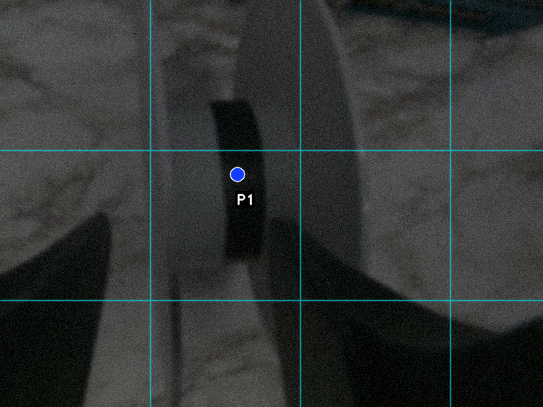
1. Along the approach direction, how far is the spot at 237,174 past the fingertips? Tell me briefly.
Close to 2.1 in.
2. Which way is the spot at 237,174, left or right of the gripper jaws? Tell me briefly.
Right.
